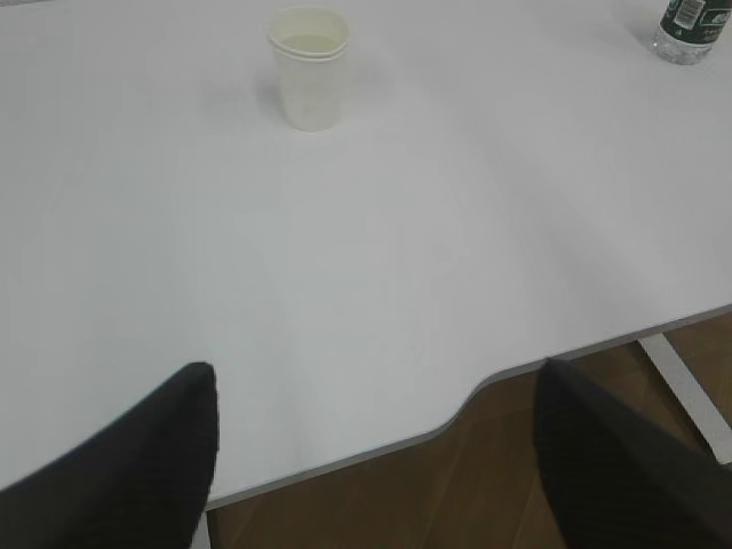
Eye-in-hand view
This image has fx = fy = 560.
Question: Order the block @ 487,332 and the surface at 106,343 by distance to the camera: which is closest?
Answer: can't see any block

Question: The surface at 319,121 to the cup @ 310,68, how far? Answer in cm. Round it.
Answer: 6 cm

